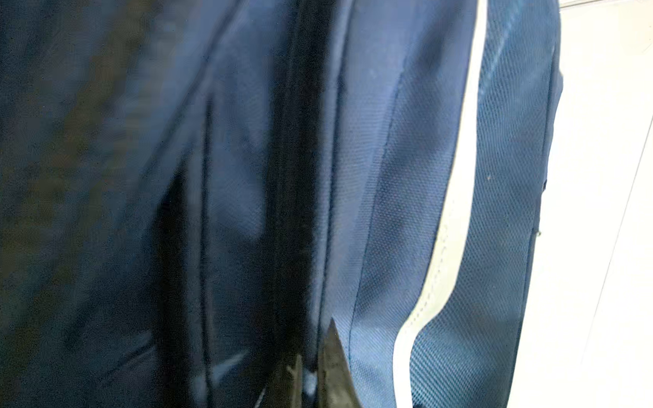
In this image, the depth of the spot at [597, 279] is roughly 0.55 meters.
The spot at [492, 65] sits 0.11 meters from the camera.
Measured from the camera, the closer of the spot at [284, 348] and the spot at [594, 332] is the spot at [284, 348].
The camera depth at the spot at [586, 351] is 0.56 meters.
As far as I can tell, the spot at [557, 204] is 0.58 meters from the camera.
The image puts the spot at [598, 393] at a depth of 0.55 meters.
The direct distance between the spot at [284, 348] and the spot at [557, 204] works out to 0.70 meters.
